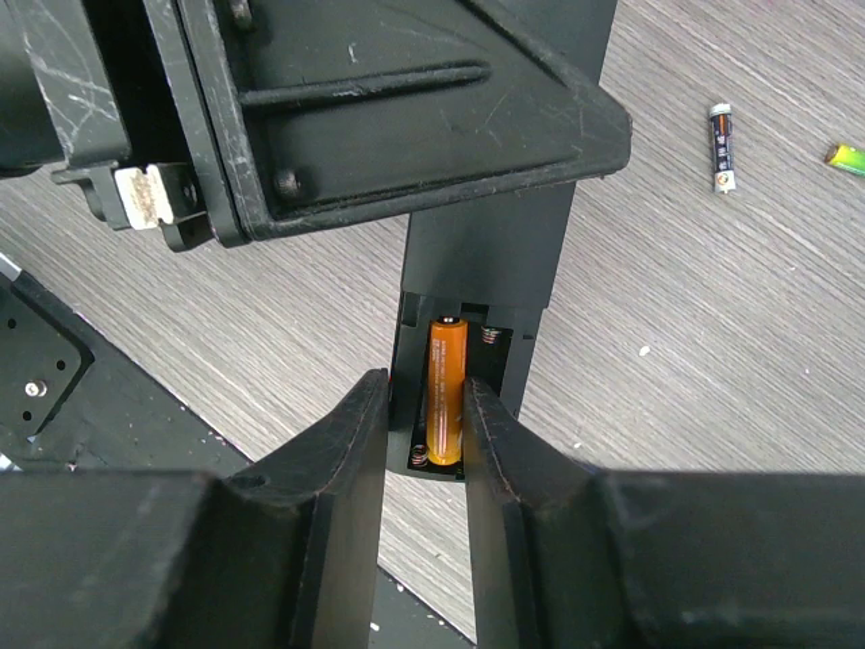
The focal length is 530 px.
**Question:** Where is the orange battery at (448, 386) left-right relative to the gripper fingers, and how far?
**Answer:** 0.006 m to the right or so.

